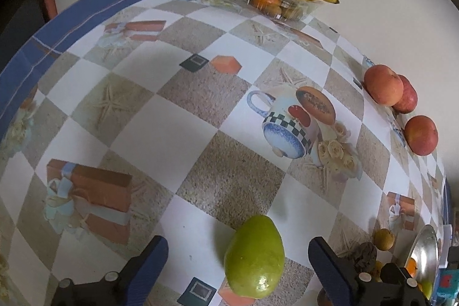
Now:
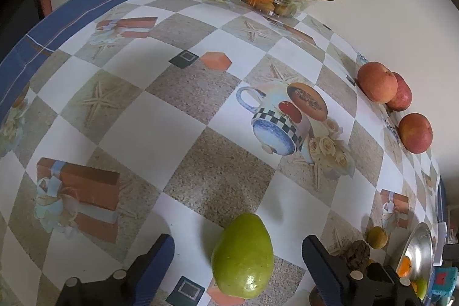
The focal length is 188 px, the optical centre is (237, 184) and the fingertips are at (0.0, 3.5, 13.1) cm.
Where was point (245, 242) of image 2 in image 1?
[256, 243]
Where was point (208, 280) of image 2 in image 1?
[220, 281]
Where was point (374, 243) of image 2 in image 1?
[380, 244]
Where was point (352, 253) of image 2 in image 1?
[359, 255]
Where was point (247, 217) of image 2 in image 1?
[258, 219]
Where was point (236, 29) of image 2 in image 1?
[244, 32]
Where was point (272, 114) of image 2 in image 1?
[281, 118]
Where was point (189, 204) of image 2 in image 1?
[202, 206]
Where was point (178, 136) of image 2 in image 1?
[190, 139]
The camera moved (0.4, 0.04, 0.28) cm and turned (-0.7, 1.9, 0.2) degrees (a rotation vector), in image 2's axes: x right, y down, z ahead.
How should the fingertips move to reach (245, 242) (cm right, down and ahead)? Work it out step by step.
Same point in image 1: (256, 243)
Lens distortion: small
With the camera's turn undone = (256, 243) rotated by (0.7, -1.9, -0.2) degrees = (250, 240)
Shift in x = 250 - 245 = 5 px, too small to triangulate
Depth by eye: about 10.0 cm
Right of the camera = (x - centre x) * depth / focal length = (245 - 237) * 10.0 / 188 = 0.4 cm
Down from the camera = (y - centre y) * depth / focal length = (242 - 184) * 10.0 / 188 = 3.1 cm
Offset = (right, down, depth) - fingertips = (0.4, 3.1, 10.0) - (0.0, 3.5, 13.1) = (0.4, -0.4, -3.1) cm
Between the fingers? maybe
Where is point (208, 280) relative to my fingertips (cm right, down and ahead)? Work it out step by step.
Same point in image 1: (220, 281)
Lens distortion: too large to triangulate
Depth by eye: about 11.9 cm
Right of the camera: about -2.0 cm
Down from the camera: about 6.8 cm
Offset = (right, down, depth) - fingertips = (-2.0, 6.8, 11.9) - (0.0, 3.5, 13.1) = (-2.0, 3.3, -1.2) cm
Between the fingers? no
